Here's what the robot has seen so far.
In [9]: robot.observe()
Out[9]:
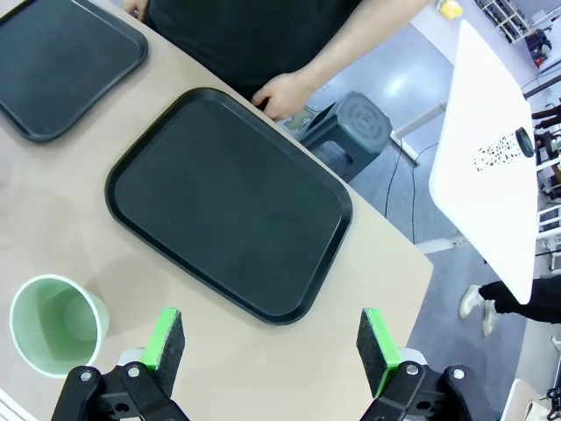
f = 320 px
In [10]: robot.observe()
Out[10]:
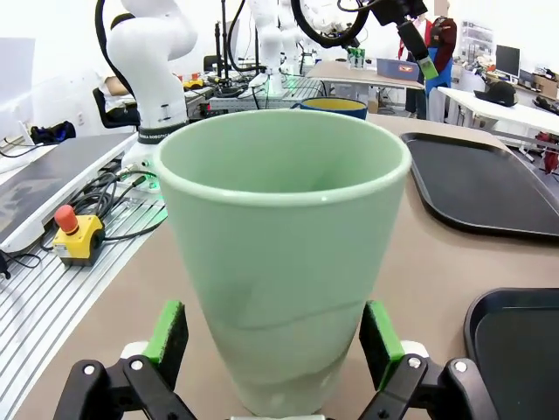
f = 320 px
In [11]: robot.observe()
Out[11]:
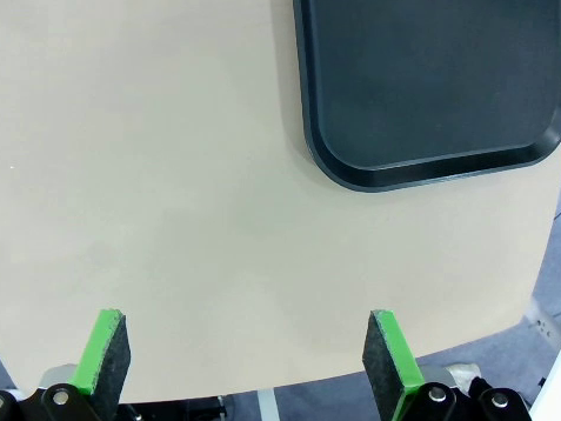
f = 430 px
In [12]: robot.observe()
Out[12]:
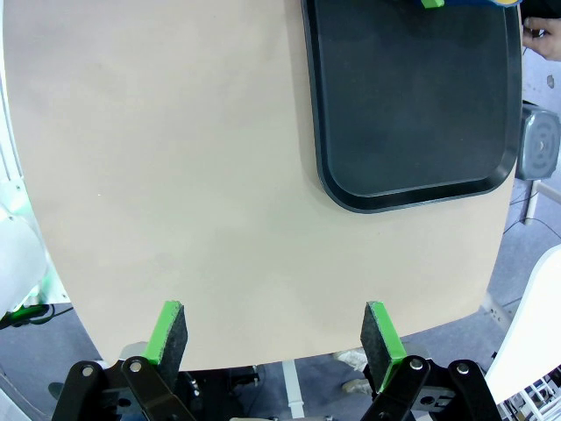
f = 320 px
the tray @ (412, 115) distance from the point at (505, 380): 0.78 m
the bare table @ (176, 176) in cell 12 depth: 0.29 m
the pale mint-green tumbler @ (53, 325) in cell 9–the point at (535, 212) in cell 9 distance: 1.38 m
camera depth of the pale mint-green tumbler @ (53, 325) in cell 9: 0.27 m
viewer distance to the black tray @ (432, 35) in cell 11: 0.29 m
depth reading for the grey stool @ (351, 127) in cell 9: 1.20 m
